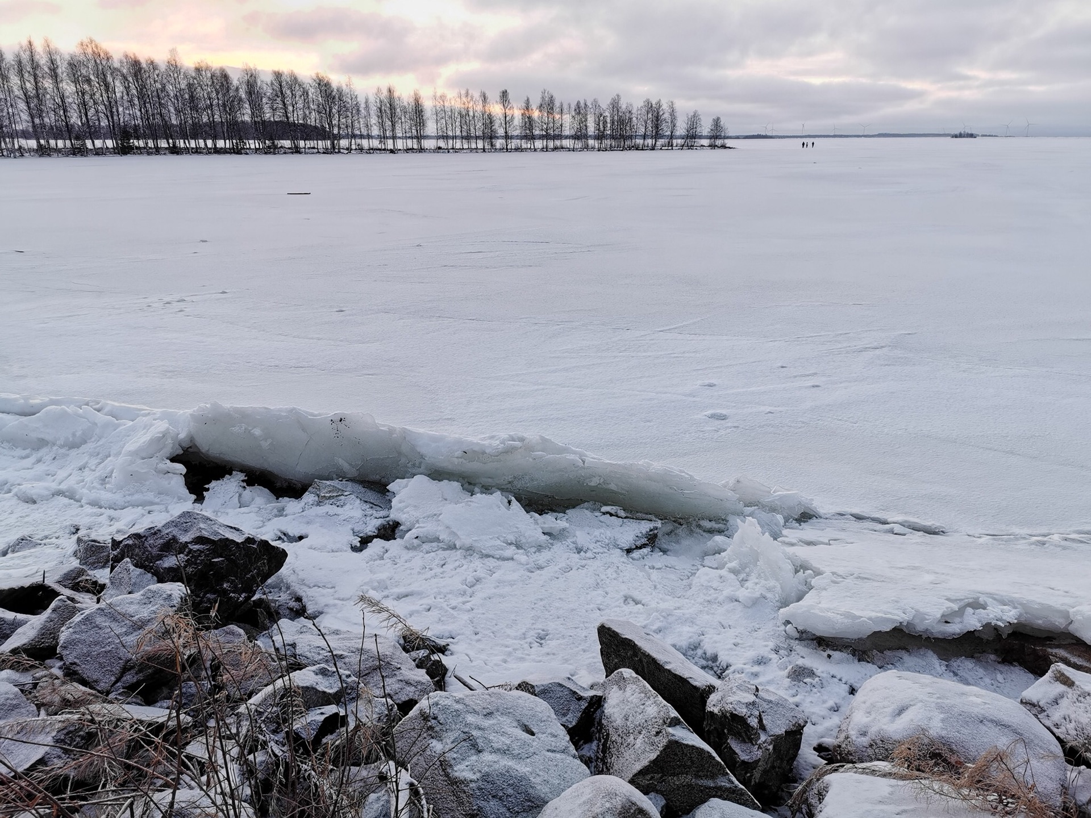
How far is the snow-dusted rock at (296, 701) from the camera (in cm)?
190.6
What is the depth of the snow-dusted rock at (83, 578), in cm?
280.3
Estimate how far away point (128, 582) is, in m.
2.697
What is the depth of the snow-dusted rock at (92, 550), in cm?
302.0
